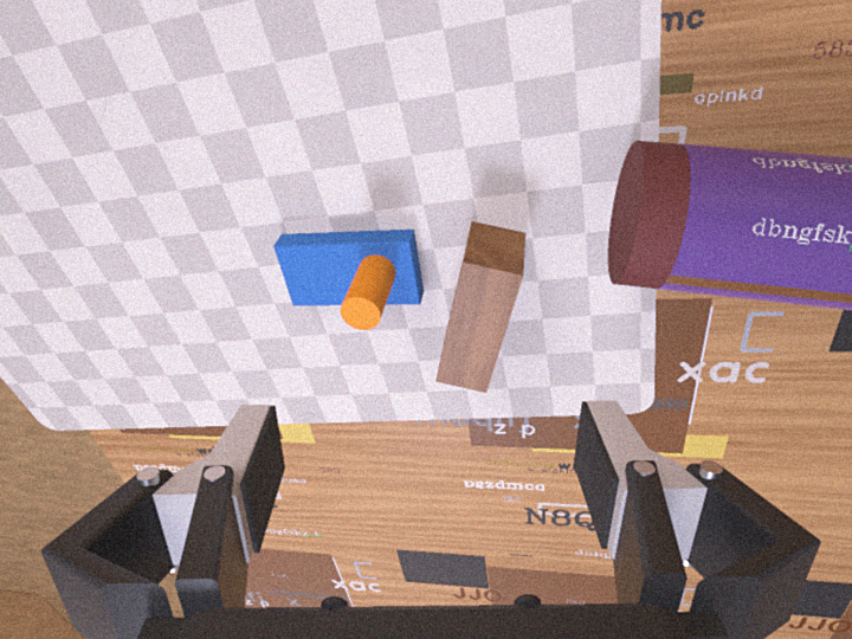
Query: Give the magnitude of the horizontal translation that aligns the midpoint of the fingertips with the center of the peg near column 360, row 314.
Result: 47 millimetres
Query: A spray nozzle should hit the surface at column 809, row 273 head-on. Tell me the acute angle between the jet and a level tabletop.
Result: 86°
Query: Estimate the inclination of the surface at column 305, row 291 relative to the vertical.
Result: 90°
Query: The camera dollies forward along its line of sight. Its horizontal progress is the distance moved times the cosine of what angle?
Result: 51°
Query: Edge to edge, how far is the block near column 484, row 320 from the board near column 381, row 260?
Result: 15 millimetres
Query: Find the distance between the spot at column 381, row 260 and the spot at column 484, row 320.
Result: 53 millimetres
